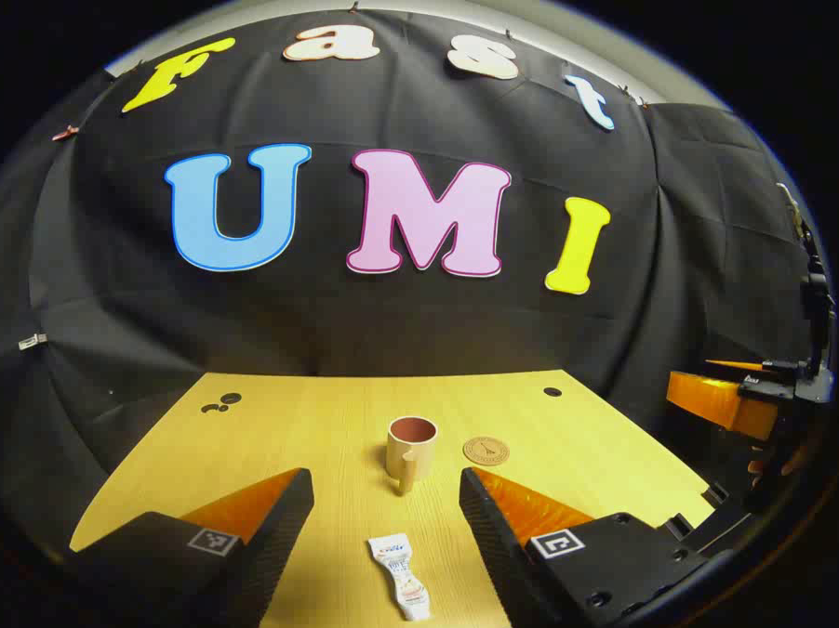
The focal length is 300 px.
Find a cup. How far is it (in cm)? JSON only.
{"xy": [413, 430], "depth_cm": 46.9}
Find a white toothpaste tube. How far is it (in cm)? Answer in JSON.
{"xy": [388, 546], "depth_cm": 30.2}
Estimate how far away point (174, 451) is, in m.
0.427
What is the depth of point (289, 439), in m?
0.522
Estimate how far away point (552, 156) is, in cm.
53.1
